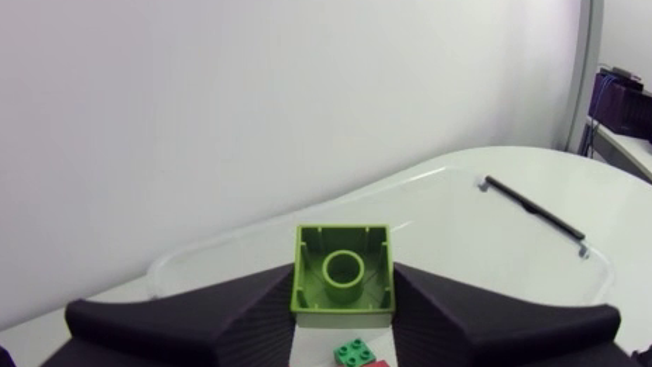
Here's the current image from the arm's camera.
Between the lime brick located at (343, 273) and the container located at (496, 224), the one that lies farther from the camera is the container.
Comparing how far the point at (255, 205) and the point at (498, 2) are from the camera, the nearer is the point at (255, 205).
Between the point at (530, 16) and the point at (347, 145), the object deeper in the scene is the point at (530, 16).
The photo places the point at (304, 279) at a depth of 11 cm.
